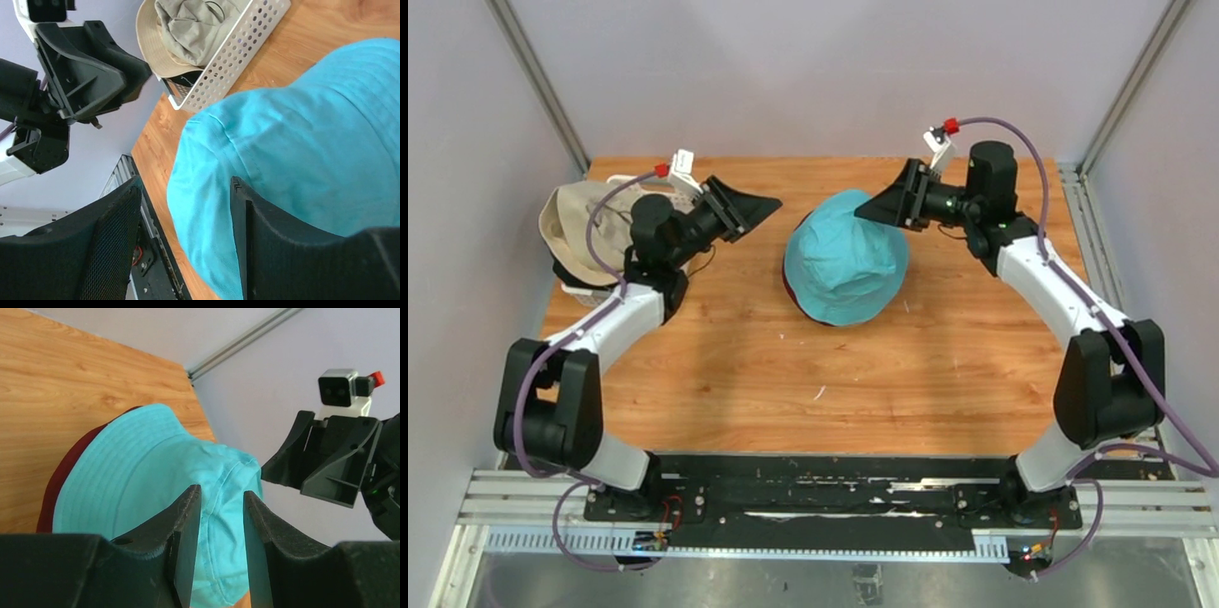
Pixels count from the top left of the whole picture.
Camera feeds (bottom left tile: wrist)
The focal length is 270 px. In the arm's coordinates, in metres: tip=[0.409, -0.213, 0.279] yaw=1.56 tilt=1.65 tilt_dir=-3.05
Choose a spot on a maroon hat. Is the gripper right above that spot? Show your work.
Maroon hat: at (56, 489)
Spot straight below the gripper: (5, 600)
Error right in the image ≈ -0.041 m, ignoring height (the point only appears right of the landing spot because of the viewpoint)
Error up in the image ≈ 0.055 m
Image right, in the arm's axes = (cos(yaw), sin(yaw)) = (cos(1.56), sin(1.56)) = (0.011, 1.000)
Image up, in the arm's axes = (-sin(yaw), cos(yaw)) = (-1.000, 0.011)
Move = error right × image right + error up × image up = -0.041 × (0.011, 1.000) + 0.055 × (-1.000, 0.011) = (-0.055, -0.040) m
Target = tip + move = (0.409, -0.213) + (-0.055, -0.040) = (0.354, -0.253) m
Length of the move = √((-0.055)² + (-0.040)²) = 0.068 m
Lined up (within 0.02 m)? 0.068 ≥ 0.02, so no
